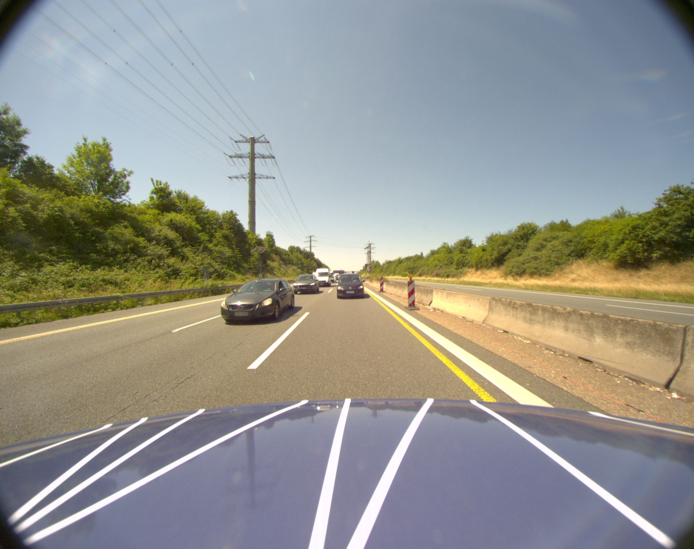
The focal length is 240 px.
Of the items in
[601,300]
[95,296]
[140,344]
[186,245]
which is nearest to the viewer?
[140,344]

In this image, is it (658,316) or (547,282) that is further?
(547,282)

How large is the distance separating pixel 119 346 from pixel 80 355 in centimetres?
69

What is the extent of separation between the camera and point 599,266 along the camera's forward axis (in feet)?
86.0

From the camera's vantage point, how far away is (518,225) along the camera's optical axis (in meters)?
41.2

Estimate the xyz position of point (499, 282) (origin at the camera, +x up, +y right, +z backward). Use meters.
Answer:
(-0.70, 21.08, -34.04)

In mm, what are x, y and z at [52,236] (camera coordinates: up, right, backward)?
(2582, -18609, -15332)

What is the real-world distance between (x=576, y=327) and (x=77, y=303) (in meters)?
18.0

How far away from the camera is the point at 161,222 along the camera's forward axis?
2928cm

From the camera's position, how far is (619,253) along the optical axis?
23.6m

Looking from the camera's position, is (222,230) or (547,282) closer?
(547,282)

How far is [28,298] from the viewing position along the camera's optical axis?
1134 cm

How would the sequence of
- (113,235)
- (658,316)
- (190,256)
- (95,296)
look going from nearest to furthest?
(658,316) → (95,296) → (113,235) → (190,256)

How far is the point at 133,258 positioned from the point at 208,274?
5.74 m

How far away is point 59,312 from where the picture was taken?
34.4 ft

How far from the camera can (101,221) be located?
64.2 feet

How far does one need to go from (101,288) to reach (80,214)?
670cm

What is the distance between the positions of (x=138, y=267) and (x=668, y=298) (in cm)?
3770

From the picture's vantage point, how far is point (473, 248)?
55.6 m

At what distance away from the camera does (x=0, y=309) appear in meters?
9.02

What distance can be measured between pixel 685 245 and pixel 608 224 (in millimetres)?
7249

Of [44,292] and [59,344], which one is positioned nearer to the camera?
[59,344]

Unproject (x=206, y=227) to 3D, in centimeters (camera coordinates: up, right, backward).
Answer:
(726, -2071, -3565)
